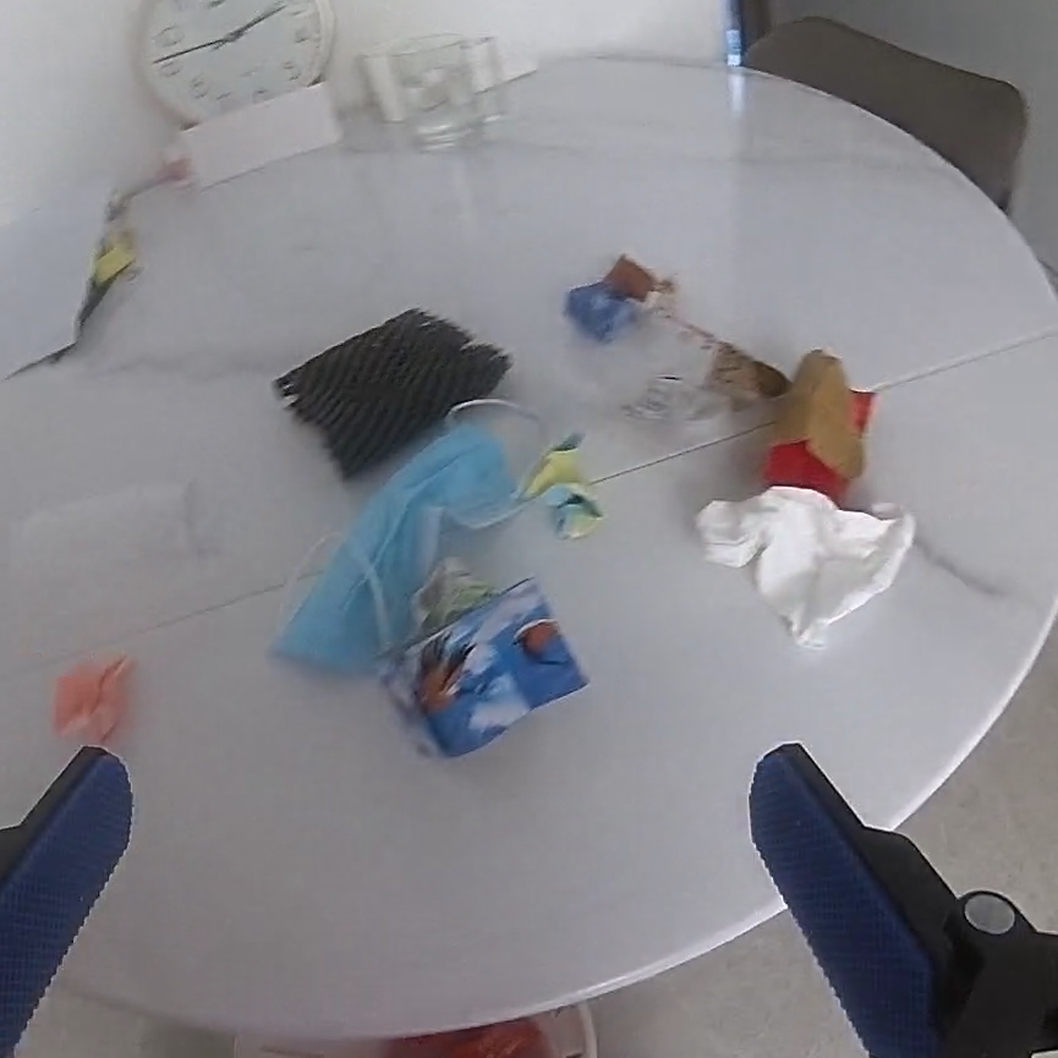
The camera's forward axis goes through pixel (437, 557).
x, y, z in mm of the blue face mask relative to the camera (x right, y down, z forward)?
-15, 1, 360
